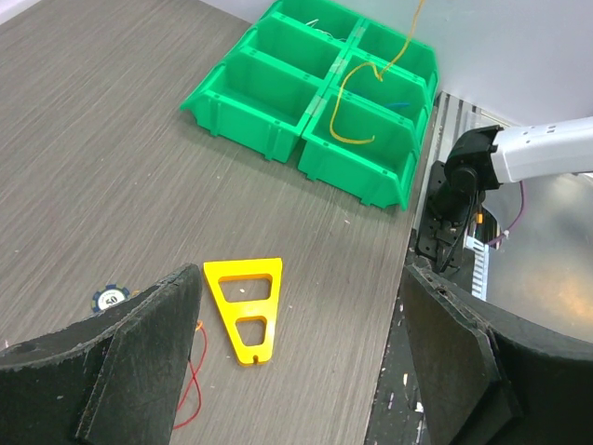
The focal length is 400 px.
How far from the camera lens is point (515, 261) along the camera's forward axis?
0.617m

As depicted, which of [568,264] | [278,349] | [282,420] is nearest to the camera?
[282,420]

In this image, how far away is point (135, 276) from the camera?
0.475 m

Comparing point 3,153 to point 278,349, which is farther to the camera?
point 3,153

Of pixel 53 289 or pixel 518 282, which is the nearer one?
pixel 53 289

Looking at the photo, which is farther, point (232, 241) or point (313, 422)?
point (232, 241)

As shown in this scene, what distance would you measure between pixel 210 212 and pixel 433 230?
12.92 inches

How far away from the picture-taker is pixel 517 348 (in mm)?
70

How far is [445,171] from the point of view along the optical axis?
21.67 inches

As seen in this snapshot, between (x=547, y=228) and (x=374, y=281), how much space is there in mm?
360

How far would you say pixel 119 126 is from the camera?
0.585 metres

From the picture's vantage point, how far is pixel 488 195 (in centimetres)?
68.5

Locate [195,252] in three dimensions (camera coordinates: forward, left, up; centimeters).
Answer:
(50.8, 12.6, -3.8)

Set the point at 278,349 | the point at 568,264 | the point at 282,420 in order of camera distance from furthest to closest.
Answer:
the point at 568,264
the point at 278,349
the point at 282,420

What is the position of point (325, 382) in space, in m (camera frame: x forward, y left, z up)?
(0.459, -0.034, -0.183)

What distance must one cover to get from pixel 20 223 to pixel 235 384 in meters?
0.312

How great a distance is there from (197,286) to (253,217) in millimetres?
412

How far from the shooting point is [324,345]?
481 mm

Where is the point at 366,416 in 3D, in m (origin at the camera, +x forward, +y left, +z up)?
(0.447, -0.079, -0.219)

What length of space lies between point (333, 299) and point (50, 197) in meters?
0.372

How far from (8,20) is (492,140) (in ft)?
2.462

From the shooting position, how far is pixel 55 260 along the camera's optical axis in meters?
0.465

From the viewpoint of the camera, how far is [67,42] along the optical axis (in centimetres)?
65.0
